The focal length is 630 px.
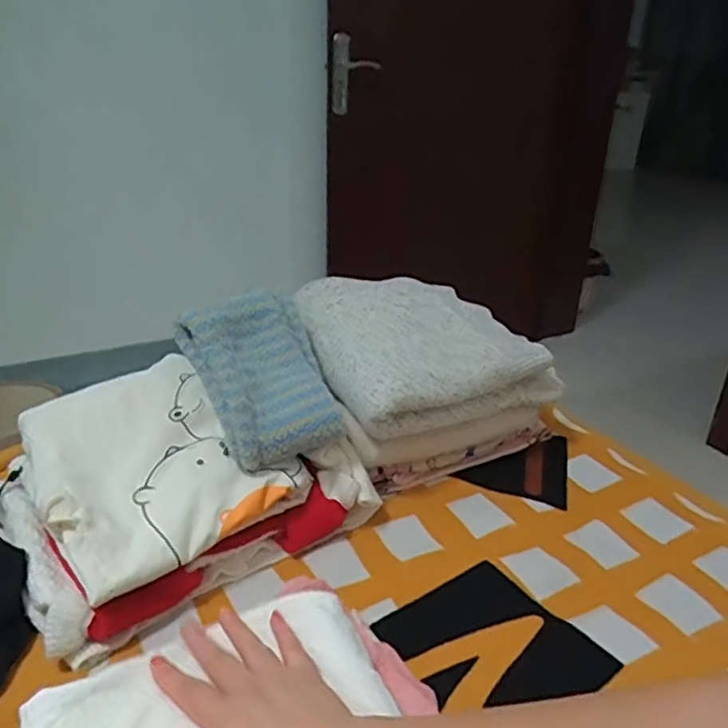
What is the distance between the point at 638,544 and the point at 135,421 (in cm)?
61.6

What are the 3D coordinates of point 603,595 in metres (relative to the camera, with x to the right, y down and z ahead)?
(0.262, 0.253, 0.686)

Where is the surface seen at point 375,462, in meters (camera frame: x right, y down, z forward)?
(0.014, 0.123, 0.782)

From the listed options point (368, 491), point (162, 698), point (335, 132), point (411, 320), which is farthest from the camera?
point (335, 132)

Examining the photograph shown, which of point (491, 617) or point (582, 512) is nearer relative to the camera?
point (491, 617)

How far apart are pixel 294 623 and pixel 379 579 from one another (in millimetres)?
276

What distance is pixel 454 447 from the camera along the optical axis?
833mm

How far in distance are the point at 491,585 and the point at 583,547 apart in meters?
0.14

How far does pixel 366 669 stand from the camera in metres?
0.41

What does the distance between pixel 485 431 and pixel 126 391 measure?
459mm

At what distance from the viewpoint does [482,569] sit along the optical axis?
2.283ft

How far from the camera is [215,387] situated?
66.8 cm

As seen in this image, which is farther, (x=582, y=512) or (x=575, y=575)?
(x=582, y=512)

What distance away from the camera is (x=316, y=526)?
28.57 inches

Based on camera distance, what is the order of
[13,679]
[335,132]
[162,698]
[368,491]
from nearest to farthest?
[162,698] < [13,679] < [368,491] < [335,132]

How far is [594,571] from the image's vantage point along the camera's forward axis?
2.344 feet

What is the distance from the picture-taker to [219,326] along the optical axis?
700 millimetres

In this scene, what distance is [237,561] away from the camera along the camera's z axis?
27.35 inches

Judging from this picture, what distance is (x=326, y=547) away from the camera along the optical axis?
723 millimetres

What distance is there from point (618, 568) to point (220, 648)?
1.606ft

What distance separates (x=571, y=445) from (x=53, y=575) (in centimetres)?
69.1

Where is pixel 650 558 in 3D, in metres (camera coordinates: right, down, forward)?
(0.337, 0.228, 0.734)

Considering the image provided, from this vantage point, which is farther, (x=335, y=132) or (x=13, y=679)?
(x=335, y=132)
